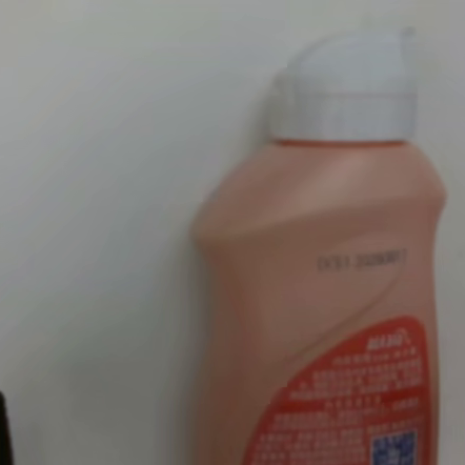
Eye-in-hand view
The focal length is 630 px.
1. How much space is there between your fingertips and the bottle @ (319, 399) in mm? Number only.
16
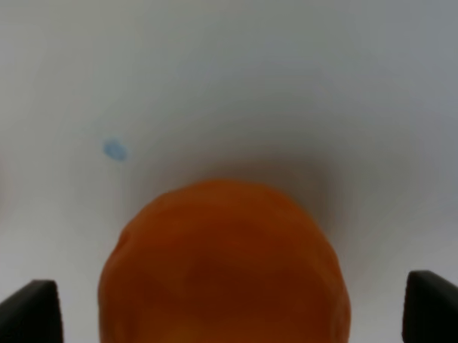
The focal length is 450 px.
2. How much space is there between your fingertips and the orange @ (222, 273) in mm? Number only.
15
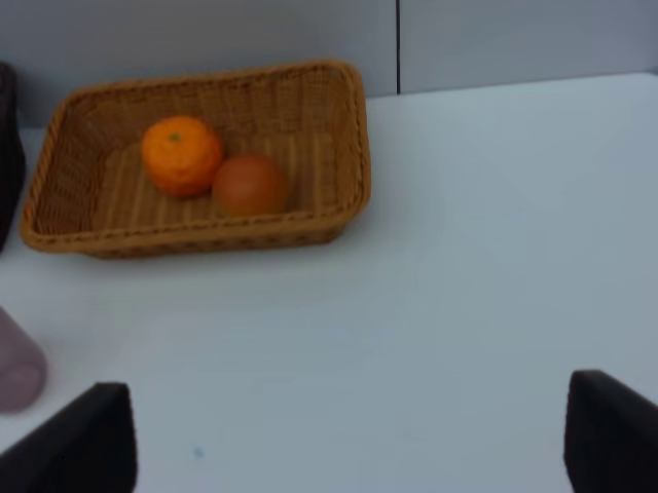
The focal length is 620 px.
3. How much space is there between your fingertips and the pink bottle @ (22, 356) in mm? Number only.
430
